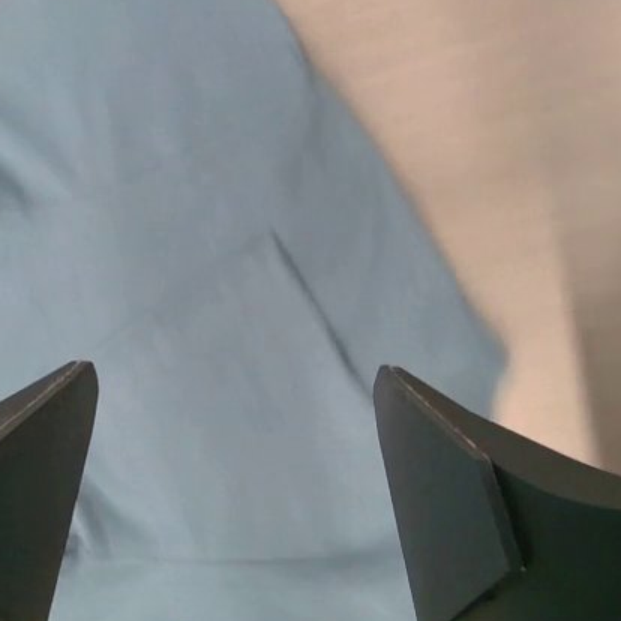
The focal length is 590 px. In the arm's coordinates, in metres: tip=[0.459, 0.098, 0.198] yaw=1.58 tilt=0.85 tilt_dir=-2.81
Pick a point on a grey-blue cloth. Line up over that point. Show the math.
Grey-blue cloth: pixel (195, 228)
Spot straight below the gripper: (349, 312)
Offset right in the image ≈ -0.090 m
Offset up in the image ≈ 0.045 m
Image right, in the arm's axes = (cos(yaw), sin(yaw)) = (cos(1.58), sin(1.58)) = (-0.009, 1.000)
Image up, in the arm's axes = (-sin(yaw), cos(yaw)) = (-1.000, -0.009)
Move = offset right * image right + offset up * image up = -0.090 * (-0.009, 1.000) + 0.045 * (-1.000, -0.009) = (-0.044, -0.090) m
Goal = tip + move = (0.459, 0.098) + (-0.044, -0.090) = (0.415, 0.008) m
Length of the move = sqrt((-0.044)^2 + (-0.090)^2) = 0.100 m
Already lined up (within 0.02 m)? 0.100 >= 0.02, so no
